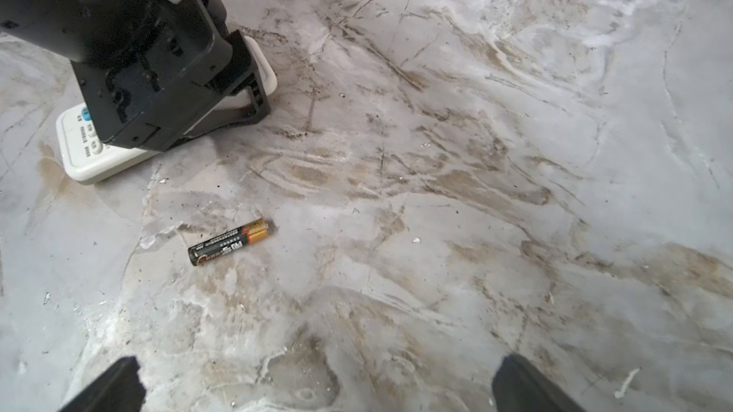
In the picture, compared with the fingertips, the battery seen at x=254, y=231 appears higher.
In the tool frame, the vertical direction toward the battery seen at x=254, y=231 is down.
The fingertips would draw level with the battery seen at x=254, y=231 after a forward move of 10 centimeters.
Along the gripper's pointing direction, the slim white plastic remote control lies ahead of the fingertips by 13 centimeters.
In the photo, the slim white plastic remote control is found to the left of the gripper.
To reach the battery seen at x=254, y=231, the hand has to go left.
